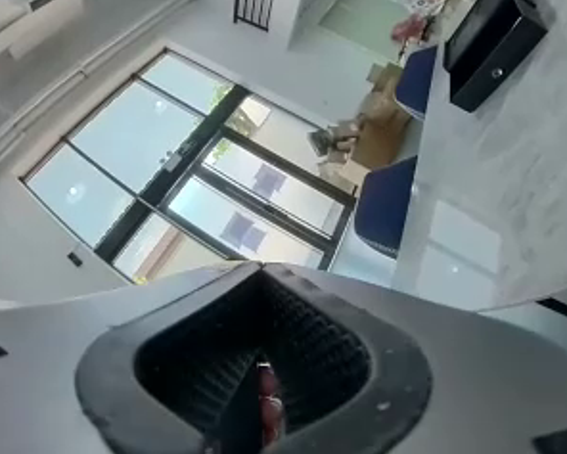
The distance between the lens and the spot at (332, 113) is 4.26 m.
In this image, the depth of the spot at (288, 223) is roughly 4.03 m.
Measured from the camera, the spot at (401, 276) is 0.58 m away.
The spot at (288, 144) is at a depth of 4.27 m.
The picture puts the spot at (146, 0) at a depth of 3.74 m.
